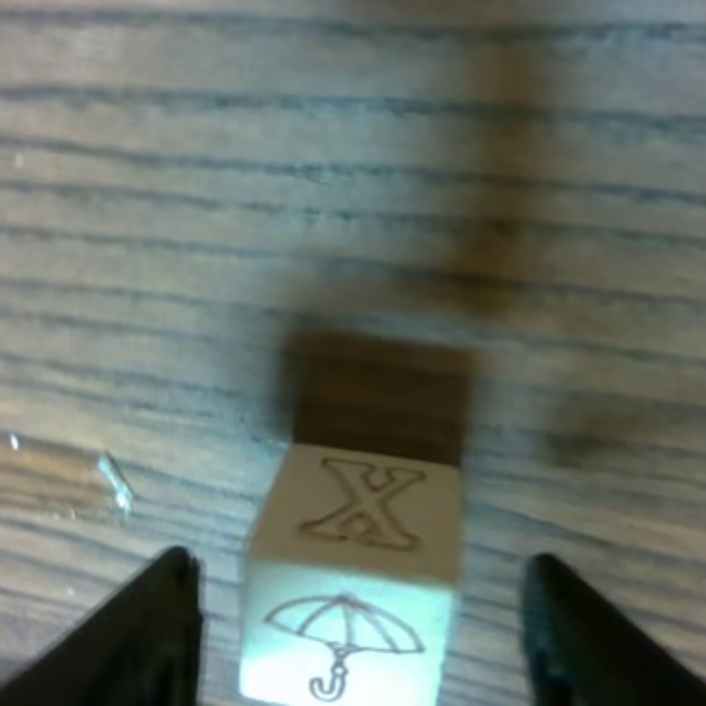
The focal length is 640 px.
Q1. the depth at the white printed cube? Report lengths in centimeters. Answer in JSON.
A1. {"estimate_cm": 8.7}

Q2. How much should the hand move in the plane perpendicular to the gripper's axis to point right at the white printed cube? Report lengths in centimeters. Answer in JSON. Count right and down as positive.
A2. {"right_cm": -0.3, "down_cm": -0.9}

